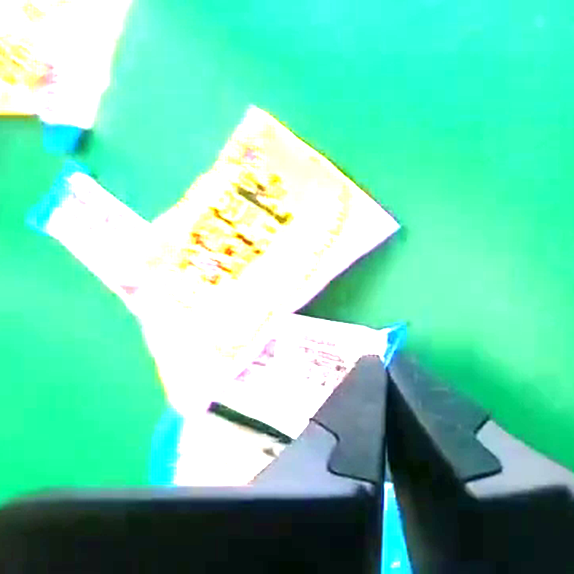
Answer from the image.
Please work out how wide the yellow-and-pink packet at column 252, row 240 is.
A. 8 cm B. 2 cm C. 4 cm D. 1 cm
A.
